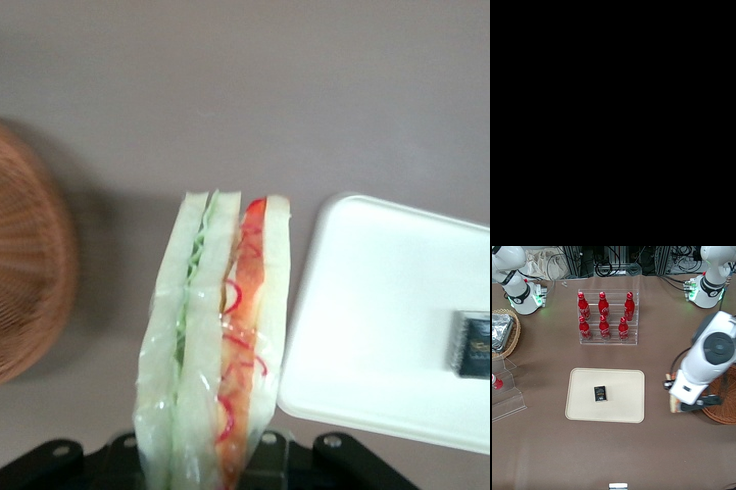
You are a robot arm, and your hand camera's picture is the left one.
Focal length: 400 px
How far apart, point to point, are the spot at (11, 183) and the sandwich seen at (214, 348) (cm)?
37.7 cm

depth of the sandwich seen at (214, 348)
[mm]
123 mm

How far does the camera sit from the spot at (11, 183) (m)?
0.408 m

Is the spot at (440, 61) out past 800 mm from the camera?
No

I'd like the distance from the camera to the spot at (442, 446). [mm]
469 mm

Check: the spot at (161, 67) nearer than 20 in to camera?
Yes

